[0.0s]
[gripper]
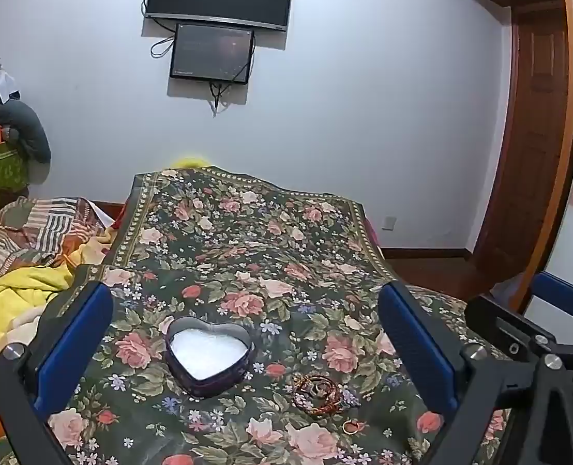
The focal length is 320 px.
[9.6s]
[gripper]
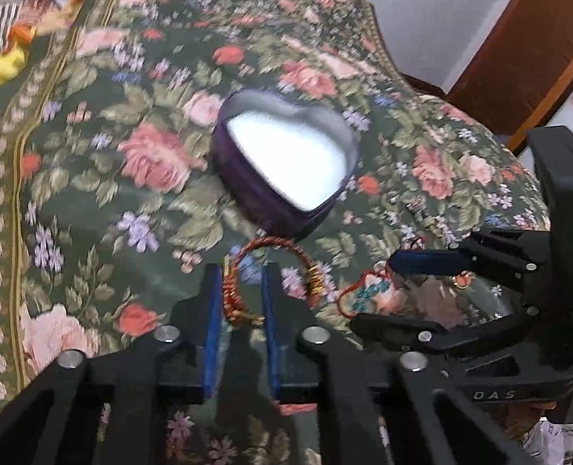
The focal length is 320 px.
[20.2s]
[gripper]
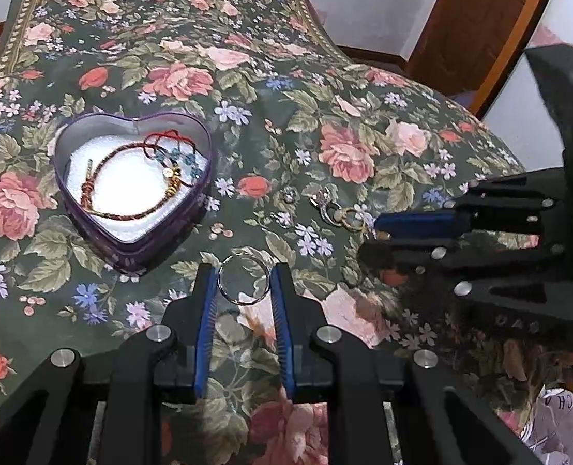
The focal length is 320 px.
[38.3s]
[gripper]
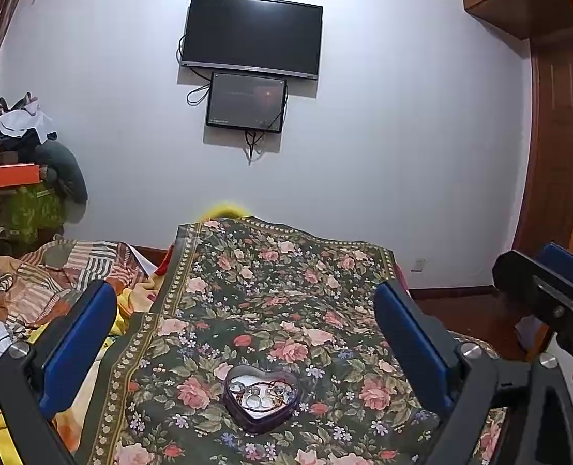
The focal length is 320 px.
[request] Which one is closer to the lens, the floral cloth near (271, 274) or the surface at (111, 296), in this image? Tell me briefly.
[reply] The surface at (111, 296) sits closer.
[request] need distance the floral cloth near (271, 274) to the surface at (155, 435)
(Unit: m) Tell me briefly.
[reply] Just about 0.61 meters.
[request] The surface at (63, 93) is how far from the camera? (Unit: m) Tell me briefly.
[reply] The depth is 1.39 meters.
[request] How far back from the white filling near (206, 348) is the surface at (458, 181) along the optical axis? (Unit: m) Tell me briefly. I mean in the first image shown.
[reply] Approximately 1.68 meters.
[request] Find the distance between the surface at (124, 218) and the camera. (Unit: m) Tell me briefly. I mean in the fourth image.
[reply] The depth is 1.67 meters.
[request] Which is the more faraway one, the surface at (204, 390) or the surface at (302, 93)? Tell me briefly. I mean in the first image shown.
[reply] The surface at (302, 93) is farther.
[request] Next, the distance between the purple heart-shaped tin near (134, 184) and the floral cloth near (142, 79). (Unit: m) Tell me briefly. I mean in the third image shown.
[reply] approx 0.12 meters
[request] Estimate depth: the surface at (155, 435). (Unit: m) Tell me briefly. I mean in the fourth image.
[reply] 0.30 meters from the camera.
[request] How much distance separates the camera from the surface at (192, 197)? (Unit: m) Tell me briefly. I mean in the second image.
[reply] Maybe 0.19 meters.
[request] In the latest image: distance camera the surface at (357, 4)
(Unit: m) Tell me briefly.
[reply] About 1.47 meters from the camera.
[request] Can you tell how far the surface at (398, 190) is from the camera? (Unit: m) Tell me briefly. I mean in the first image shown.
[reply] The camera is 1.94 meters from the surface at (398, 190).
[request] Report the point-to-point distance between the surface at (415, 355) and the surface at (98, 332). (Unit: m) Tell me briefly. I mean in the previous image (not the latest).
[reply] Around 0.14 meters, point to point.
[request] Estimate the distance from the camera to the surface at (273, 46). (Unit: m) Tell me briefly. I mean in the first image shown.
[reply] It's roughly 1.44 meters from the lens.
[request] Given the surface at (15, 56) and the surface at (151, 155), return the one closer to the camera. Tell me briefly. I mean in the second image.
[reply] That's the surface at (151, 155).
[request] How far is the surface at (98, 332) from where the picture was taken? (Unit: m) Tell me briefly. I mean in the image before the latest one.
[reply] 0.14 meters or so.
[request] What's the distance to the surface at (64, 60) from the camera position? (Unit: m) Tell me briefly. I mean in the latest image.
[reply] Roughly 1.33 meters from the viewpoint.
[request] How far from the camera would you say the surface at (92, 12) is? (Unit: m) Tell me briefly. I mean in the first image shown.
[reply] Somewhere near 1.13 meters.
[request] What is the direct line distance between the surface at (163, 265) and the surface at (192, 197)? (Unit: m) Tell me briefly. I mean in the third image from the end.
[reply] Roughly 0.05 meters.
